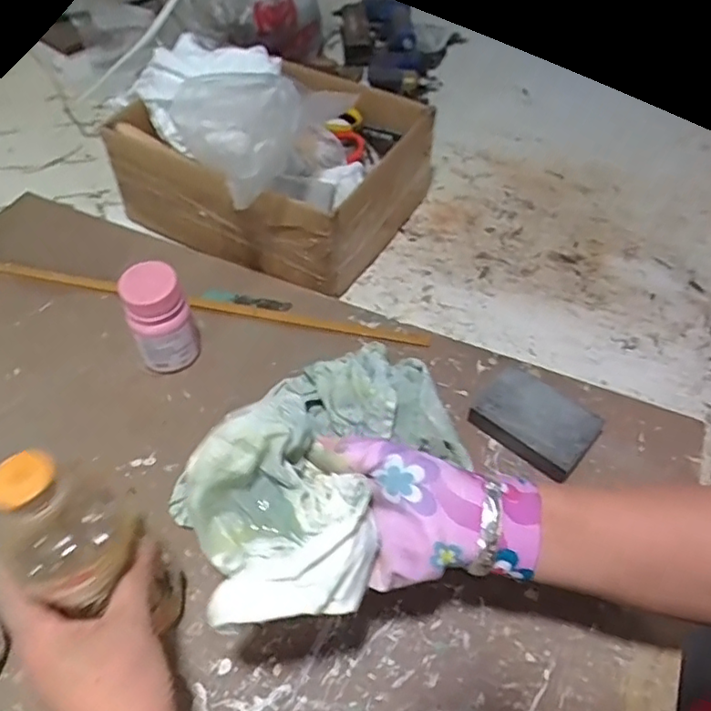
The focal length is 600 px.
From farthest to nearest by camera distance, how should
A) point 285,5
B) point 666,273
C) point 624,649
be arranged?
point 285,5 > point 666,273 > point 624,649

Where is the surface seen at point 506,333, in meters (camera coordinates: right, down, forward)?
(0.164, -0.024, 0.651)

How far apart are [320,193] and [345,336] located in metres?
0.157

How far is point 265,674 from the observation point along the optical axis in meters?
0.421

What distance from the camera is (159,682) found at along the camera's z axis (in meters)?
0.315

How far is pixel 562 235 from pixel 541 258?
0.156 ft

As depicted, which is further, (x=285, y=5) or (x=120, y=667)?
(x=285, y=5)

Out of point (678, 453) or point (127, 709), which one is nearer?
point (127, 709)

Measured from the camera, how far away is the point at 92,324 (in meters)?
0.629

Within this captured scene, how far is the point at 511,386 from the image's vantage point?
556mm

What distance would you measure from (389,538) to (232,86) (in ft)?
1.480

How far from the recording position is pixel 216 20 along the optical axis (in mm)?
908

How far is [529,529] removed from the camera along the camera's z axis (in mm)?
361

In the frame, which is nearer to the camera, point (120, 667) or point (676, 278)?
point (120, 667)

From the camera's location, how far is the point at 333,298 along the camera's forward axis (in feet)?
2.190

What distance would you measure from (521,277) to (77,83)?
79.8 centimetres

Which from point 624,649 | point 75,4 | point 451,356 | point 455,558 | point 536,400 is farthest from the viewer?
point 75,4

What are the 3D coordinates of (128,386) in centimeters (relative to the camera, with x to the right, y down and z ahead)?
(-22.2, 3.1, 58.7)

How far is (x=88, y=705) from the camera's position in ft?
0.968

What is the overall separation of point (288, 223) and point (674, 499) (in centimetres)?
43.1

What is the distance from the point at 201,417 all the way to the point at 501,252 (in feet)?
1.343

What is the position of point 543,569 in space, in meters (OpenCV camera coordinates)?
(0.114, 0.129, 0.362)

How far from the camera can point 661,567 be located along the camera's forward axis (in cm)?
34.7
